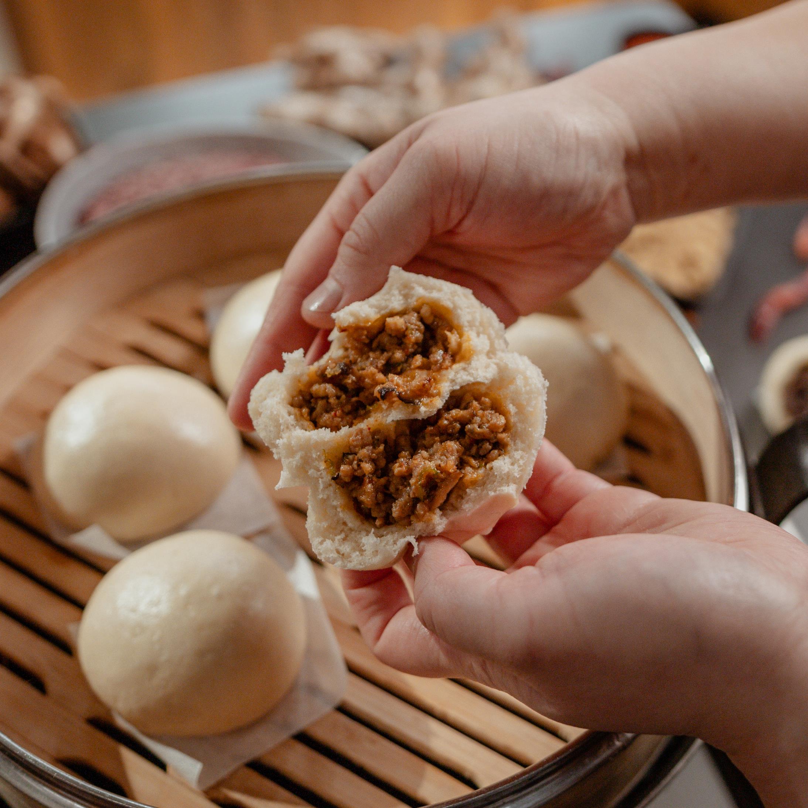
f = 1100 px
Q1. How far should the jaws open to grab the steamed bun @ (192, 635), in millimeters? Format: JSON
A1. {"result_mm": 90}

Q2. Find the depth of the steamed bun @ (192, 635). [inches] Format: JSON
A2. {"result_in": 16.9}

